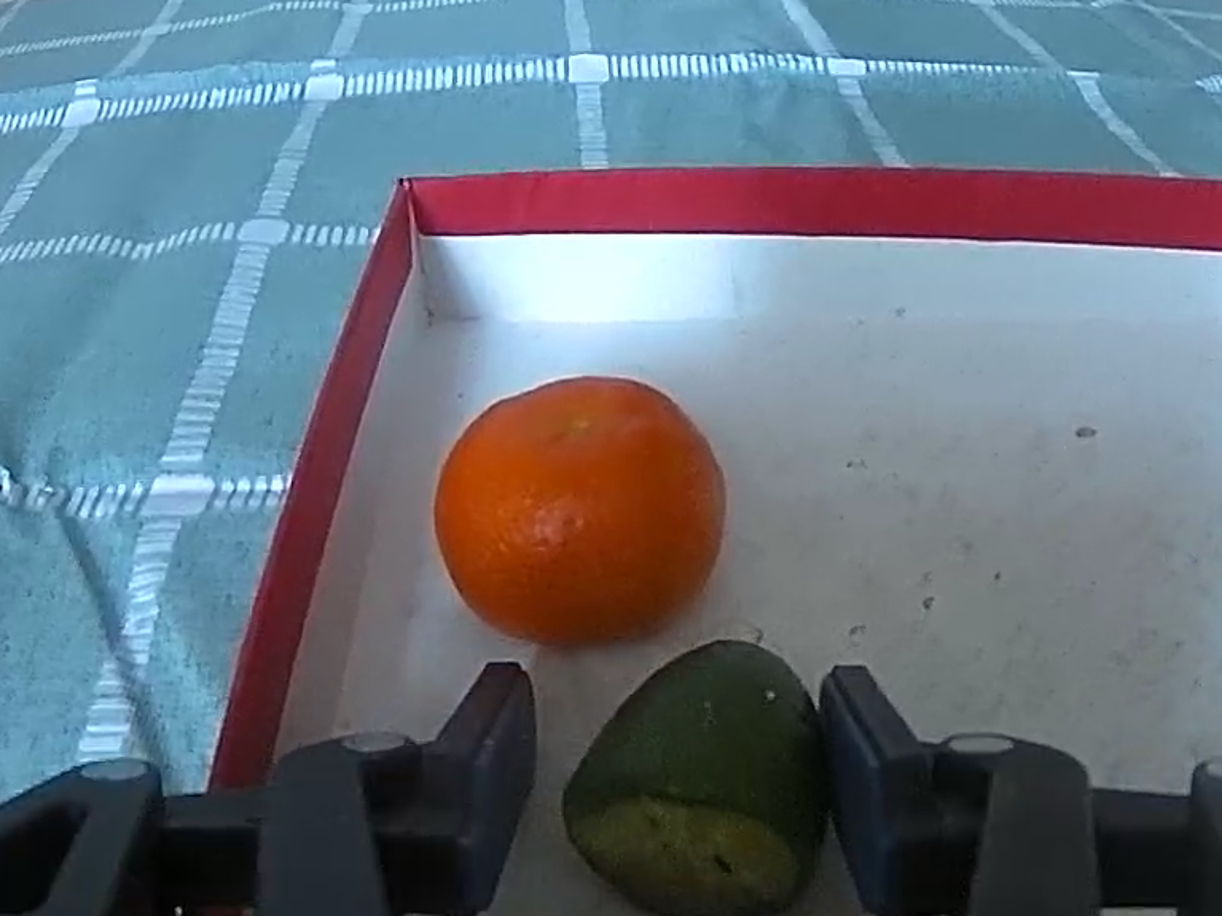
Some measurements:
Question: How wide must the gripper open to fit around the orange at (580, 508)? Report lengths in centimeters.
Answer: around 4.4 cm

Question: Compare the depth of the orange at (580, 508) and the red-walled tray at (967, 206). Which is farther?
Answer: the red-walled tray

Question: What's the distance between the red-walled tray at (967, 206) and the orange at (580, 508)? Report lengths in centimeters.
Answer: around 13.3 cm

